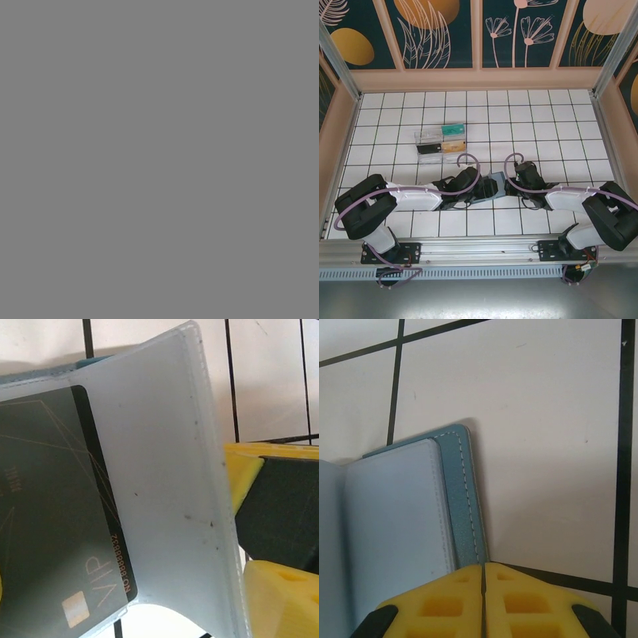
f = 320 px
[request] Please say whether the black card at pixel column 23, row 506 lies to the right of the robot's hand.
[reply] No.
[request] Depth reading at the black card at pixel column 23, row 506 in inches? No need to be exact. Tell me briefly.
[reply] Depth: 4 inches.
